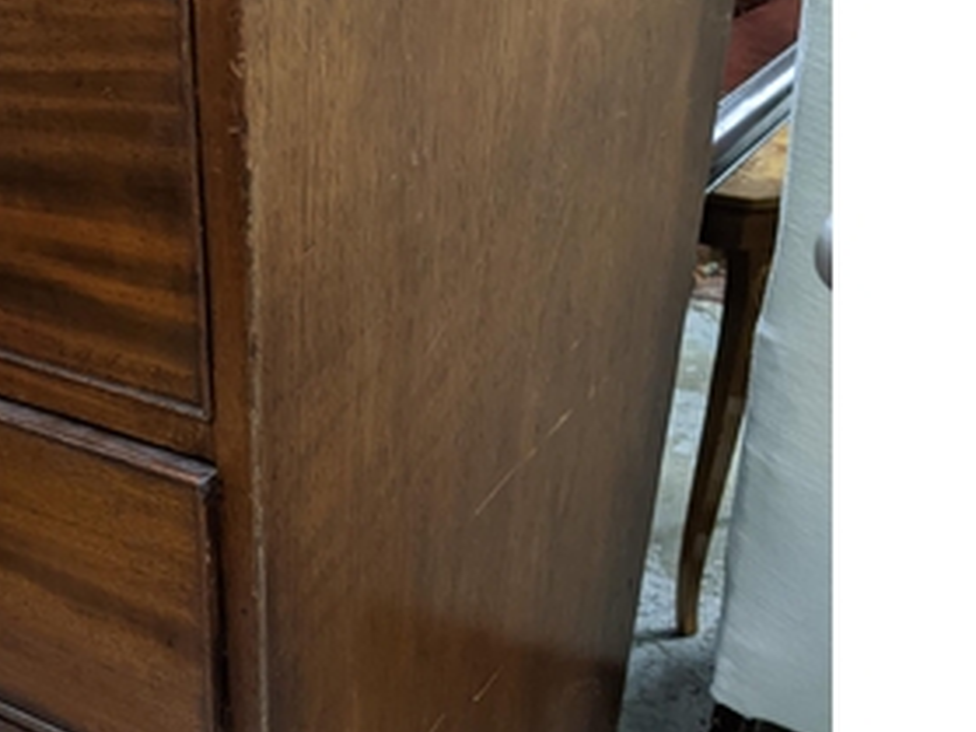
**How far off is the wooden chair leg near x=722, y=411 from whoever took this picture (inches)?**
83.5 in

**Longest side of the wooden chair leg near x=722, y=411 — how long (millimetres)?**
373 mm

